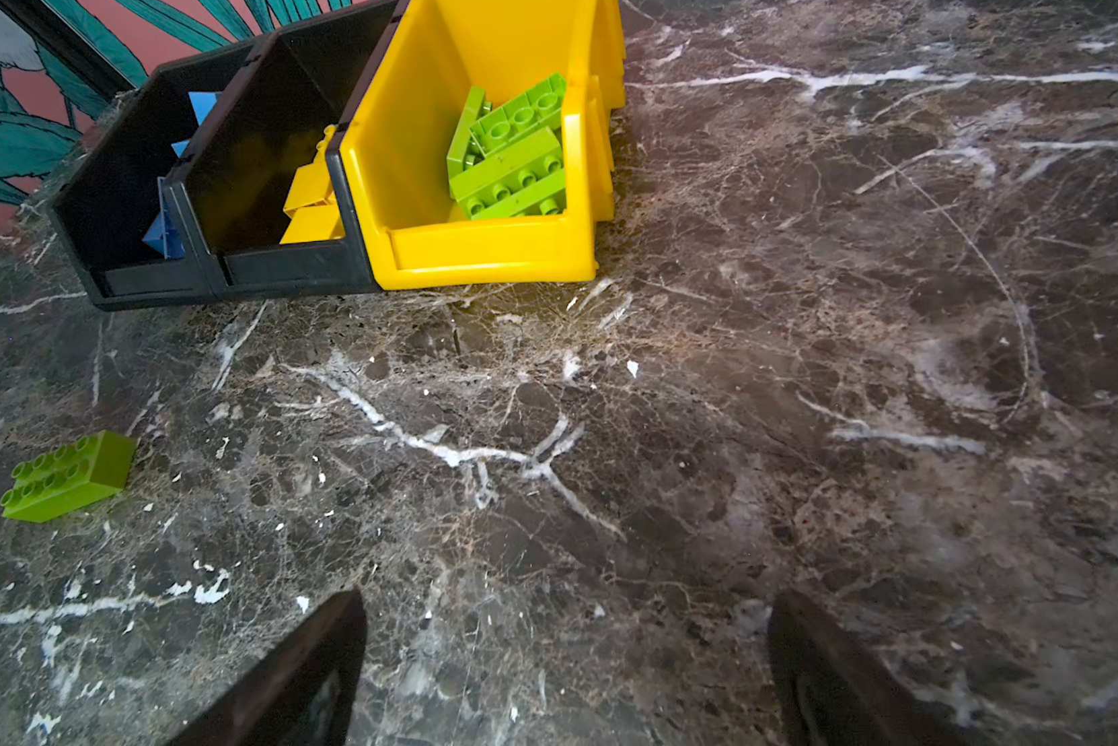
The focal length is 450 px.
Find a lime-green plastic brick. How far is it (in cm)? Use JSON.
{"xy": [72, 478], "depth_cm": 25.9}
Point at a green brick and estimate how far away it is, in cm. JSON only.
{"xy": [529, 161], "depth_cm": 24.7}
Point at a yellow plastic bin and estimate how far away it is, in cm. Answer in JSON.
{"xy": [516, 20], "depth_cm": 28.1}
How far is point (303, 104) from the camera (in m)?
0.332
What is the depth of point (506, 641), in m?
0.177
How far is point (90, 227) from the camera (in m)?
0.310
